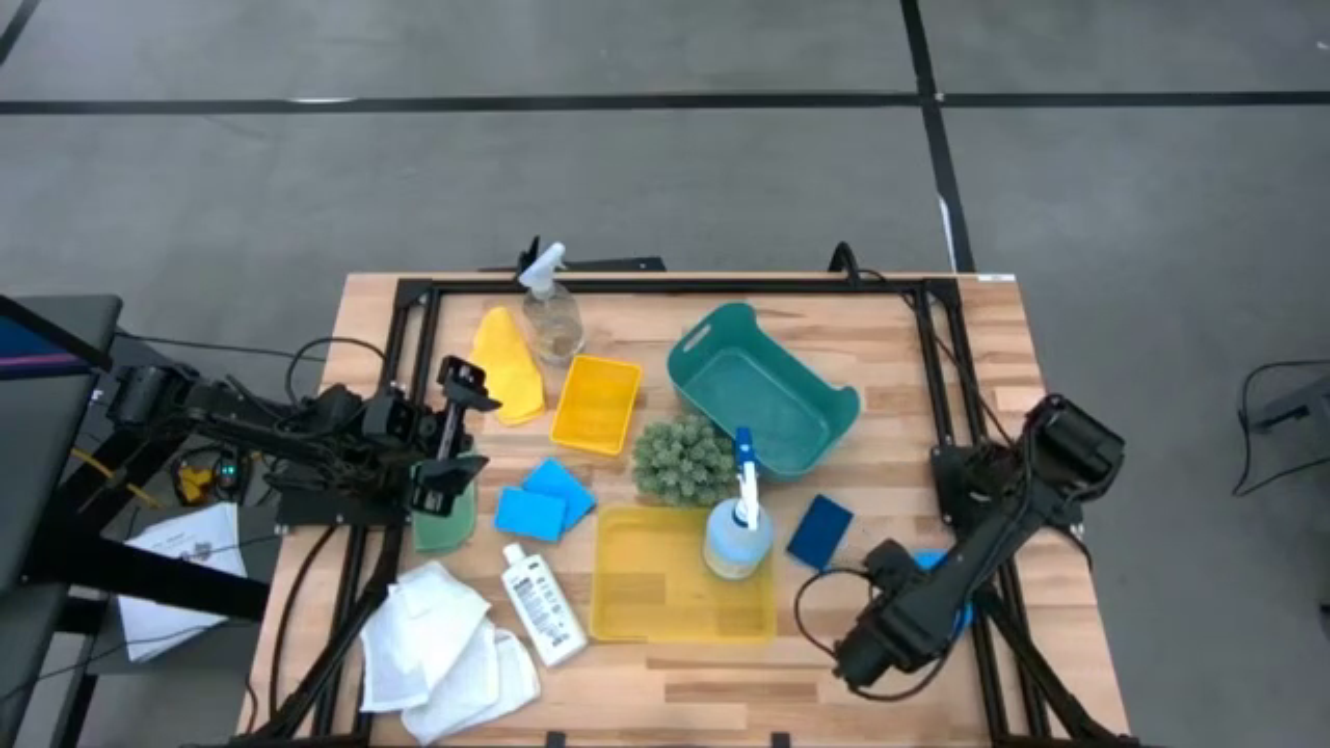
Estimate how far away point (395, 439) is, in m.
0.72
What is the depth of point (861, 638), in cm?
75.5
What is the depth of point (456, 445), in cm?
76.8
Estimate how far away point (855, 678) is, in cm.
73.9
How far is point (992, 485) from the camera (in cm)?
87.8
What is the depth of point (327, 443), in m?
0.81
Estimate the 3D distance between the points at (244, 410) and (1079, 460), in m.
0.91
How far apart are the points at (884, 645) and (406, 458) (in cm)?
58.3
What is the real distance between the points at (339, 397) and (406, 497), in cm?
14.3
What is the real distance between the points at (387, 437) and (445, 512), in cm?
10.9
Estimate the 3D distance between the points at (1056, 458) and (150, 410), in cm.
99.4
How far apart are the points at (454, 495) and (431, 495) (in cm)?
2.4
